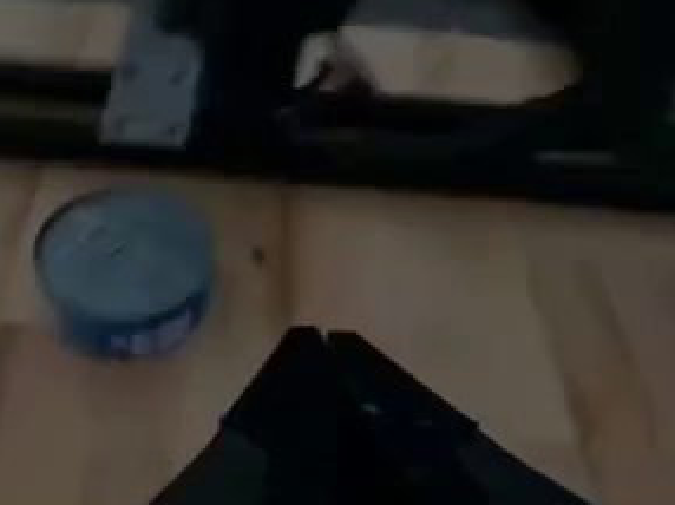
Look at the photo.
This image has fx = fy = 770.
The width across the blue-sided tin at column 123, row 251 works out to 0.081 m.
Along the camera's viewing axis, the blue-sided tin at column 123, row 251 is 0.365 m out.
